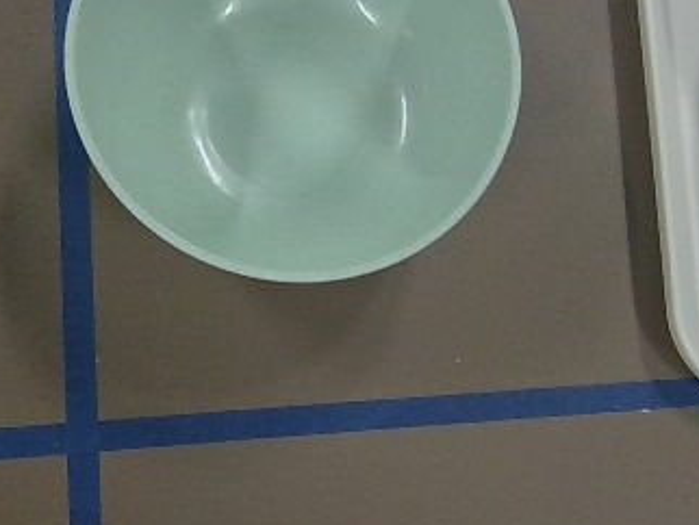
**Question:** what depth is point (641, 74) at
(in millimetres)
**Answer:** 368 millimetres

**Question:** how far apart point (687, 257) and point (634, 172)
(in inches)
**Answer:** 1.4 inches

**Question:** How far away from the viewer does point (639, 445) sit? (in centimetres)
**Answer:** 34.6 centimetres

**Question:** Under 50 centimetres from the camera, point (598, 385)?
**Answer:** yes

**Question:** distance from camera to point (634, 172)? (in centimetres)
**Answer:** 36.2 centimetres

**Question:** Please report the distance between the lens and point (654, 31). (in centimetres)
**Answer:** 36.4 centimetres

